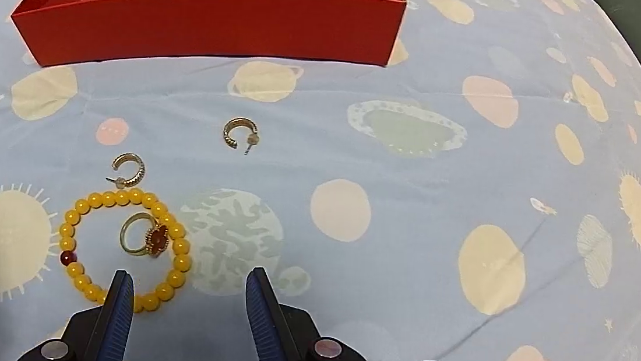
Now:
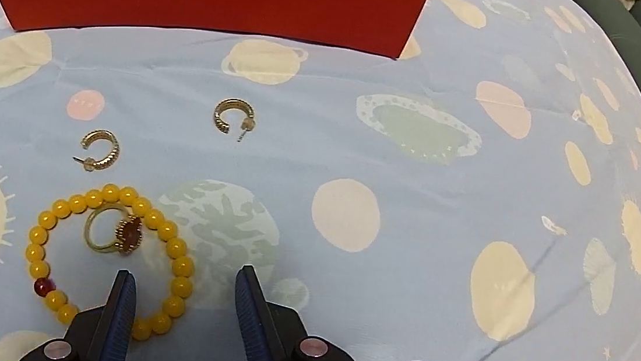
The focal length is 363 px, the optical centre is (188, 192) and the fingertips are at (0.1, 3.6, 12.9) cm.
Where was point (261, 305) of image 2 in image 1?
[273, 307]
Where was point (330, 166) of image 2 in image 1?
[325, 169]
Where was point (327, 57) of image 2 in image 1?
[320, 72]
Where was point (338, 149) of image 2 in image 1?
[332, 154]
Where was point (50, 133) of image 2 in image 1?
[82, 157]
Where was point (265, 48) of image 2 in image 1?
[265, 69]
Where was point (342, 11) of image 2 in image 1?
[330, 29]
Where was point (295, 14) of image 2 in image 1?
[289, 35]
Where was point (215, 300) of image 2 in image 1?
[230, 287]
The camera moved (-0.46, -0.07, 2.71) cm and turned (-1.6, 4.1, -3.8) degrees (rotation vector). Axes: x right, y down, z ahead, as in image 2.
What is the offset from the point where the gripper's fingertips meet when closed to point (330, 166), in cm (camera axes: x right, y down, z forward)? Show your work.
Match in image 1: (325, 169)
Lens distortion: small
With the camera's turn undone = (325, 169) rotated by (1.6, -4.1, 3.8) degrees = (298, 168)
Parallax in x = 298 - 330 = -32 px
Pixels from centre = 298 - 188 = 110 px
Depth = (focal length * move right - pixels from centre * move ahead) / parallax = (363 * (-0.46) - 110 * 2.71) / (-32) = (-166.98 - 298.1) / (-32) = -465.08 / (-32) = 14.5 cm
Right of the camera ≈ 6.0 cm
Down from the camera ≈ -1.1 cm
Offset = (right, down, depth) - fingertips = (6.0, -1.1, 14.5) - (0.1, 3.6, 12.9) = (5.9, -4.7, 1.6) cm
Would closing now pinch that exact spot? no
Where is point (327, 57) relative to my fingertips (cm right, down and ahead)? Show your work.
Match in image 1: (320, 72)
Lens distortion: large, but it mostly cancels out here
With the camera's turn undone = (320, 72) rotated by (1.6, -4.1, 3.8) degrees = (300, 72)
Parallax in x = 300 - 327 = -27 px
Pixels from centre = 300 - 188 = 112 px
Depth = (focal length * move right - pixels from centre * move ahead) / parallax = (363 * (-0.46) - 112 * 2.71) / (-27) = (-166.98 - 303.52) / (-27) = -470.5 / (-27) = 17.4 cm
Right of the camera ≈ 7.4 cm
Down from the camera ≈ -7.2 cm
Offset = (right, down, depth) - fingertips = (7.4, -7.2, 17.4) - (0.1, 3.6, 12.9) = (7.3, -10.8, 4.5) cm
Would closing now pinch that exact spot? no
